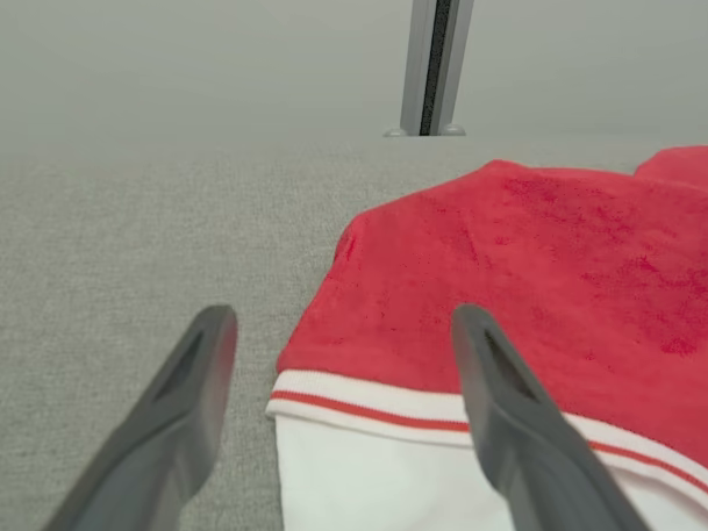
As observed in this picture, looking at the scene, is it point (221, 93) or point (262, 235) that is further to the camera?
point (221, 93)

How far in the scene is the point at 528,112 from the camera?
2.628ft

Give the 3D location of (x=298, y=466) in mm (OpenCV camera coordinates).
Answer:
(-17, 63, 170)

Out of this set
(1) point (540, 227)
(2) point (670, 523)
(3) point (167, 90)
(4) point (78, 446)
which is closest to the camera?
(2) point (670, 523)

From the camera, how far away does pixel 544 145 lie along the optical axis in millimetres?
416

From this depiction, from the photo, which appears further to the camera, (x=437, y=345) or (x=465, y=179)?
(x=465, y=179)

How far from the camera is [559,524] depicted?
0.205 feet

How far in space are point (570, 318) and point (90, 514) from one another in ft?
0.56

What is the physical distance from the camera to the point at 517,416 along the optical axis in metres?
0.08

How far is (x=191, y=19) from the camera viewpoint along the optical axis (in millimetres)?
661

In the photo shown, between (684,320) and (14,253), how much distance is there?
0.29 meters

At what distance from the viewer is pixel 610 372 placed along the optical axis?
18.2cm

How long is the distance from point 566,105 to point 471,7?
0.20 metres

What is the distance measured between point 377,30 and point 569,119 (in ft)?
1.01

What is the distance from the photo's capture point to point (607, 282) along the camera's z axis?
20.8 centimetres

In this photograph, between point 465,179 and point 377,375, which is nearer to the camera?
point 377,375

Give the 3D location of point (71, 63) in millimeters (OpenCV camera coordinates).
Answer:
(-320, -230, 663)

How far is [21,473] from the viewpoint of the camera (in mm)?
167

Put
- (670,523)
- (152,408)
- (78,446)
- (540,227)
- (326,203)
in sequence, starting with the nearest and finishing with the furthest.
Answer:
(152,408) < (670,523) < (78,446) < (540,227) < (326,203)

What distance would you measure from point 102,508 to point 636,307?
7.65 inches

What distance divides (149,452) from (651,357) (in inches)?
6.89

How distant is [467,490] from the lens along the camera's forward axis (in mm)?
156

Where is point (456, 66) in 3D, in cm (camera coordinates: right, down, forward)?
(13.4, -25.7, 75.3)
